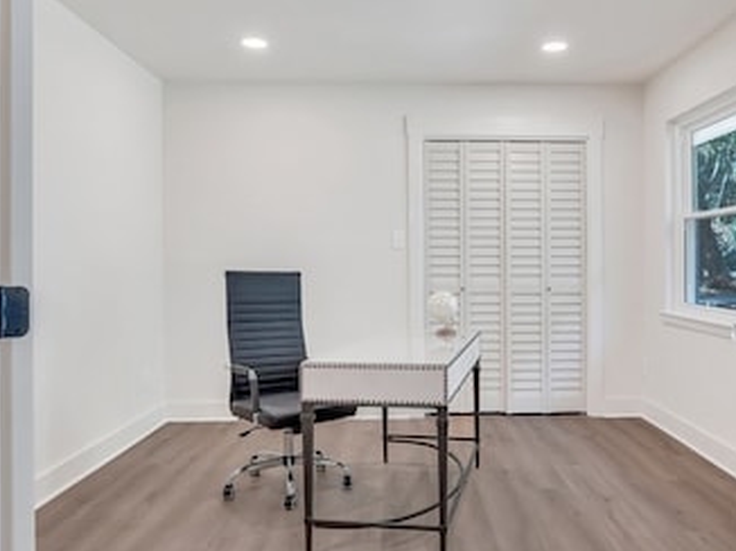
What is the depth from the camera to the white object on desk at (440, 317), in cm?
333.3
